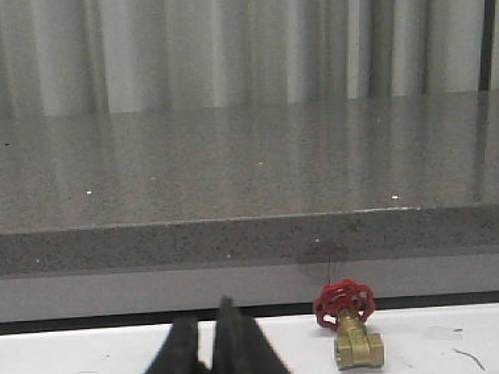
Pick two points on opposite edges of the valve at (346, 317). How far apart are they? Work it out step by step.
True size ≈ 7.0 cm
Edge pixels: (339, 283), (356, 366)
Apparent size = √((356 − 339)² + (366 − 283)²) = 85 px
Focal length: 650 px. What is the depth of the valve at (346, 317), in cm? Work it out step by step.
Distance from the camera = focal length × true size ÷ apparent size = 650 × 7.0 ÷ 85 = 53.5 cm
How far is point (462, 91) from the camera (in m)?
1.20
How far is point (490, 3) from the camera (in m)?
1.17
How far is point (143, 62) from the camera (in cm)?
118.5
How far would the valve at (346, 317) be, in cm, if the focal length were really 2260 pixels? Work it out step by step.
Distance from the camera = focal length × true size ÷ apparent size = 2260 × 7.0 ÷ 85 = 186.1 cm
